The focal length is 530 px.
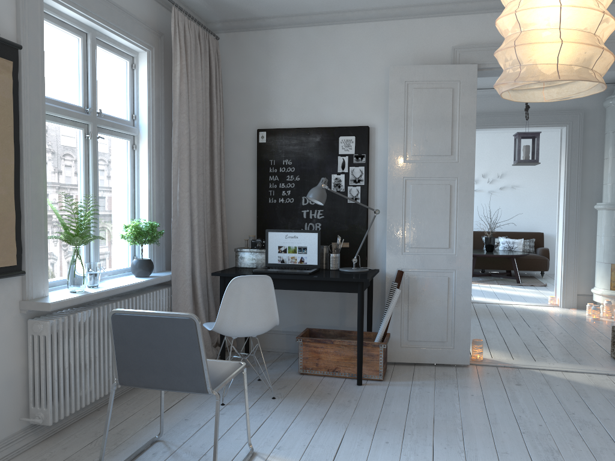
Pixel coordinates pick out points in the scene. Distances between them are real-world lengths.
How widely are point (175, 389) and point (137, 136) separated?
7.15ft

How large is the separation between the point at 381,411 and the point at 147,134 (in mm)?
2490

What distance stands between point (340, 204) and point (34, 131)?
236cm

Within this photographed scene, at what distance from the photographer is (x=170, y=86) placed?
4.14m

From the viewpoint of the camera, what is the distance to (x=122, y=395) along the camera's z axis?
350 cm

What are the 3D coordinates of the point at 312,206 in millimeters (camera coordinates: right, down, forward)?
(38, -279, 4440)

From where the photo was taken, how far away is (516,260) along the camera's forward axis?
9.81m

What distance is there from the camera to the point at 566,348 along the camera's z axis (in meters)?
4.80

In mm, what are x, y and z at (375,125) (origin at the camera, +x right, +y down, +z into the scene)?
(555, -933, 4335)

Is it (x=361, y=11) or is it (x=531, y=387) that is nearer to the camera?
(x=531, y=387)

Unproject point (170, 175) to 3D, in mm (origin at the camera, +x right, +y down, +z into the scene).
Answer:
(-1077, -508, 4178)

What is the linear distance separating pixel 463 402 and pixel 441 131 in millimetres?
2005

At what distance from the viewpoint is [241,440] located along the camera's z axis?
111 inches

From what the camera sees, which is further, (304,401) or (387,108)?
(387,108)

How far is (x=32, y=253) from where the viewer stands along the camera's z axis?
108 inches

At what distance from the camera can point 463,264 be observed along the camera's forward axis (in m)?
4.15

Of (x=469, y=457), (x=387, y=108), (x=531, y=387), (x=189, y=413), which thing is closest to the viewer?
(x=469, y=457)

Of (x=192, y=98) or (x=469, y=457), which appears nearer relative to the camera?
(x=469, y=457)

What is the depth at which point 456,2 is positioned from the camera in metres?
4.04

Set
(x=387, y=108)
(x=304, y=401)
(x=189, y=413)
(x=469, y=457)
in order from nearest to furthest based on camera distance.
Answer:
(x=469, y=457) < (x=189, y=413) < (x=304, y=401) < (x=387, y=108)

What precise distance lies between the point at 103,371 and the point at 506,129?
5.89 meters

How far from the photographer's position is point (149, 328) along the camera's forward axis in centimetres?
224

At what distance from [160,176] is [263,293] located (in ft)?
4.34
